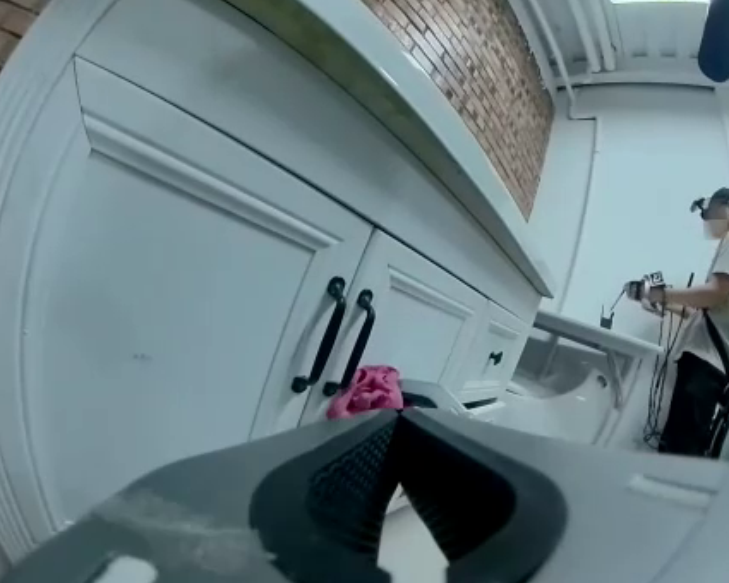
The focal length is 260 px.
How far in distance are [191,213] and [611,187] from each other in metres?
2.133

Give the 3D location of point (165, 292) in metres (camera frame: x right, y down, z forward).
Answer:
(-0.146, 0.002, 0.168)

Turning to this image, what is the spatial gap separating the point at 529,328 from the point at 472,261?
1.450 ft

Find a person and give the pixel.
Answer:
(705,319)

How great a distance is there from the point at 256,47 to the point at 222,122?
0.219 ft

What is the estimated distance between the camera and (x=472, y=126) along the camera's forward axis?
3.179ft

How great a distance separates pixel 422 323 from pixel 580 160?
80.40 inches

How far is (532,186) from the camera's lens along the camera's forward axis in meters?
1.500

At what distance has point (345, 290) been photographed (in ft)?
0.850

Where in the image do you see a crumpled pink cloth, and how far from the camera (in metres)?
(369, 390), 0.280 metres

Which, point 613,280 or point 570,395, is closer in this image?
point 570,395

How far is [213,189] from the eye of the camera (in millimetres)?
166

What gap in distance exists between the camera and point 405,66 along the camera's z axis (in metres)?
0.172

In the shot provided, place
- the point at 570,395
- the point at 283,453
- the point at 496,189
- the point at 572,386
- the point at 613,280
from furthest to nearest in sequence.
the point at 613,280, the point at 572,386, the point at 570,395, the point at 496,189, the point at 283,453

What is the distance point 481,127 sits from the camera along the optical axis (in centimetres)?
100.9

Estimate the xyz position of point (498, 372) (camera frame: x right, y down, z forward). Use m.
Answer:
(0.333, 0.211, 0.592)

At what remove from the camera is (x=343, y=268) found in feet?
0.826

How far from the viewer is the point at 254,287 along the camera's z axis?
0.209 metres

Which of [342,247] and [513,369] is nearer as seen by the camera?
[342,247]
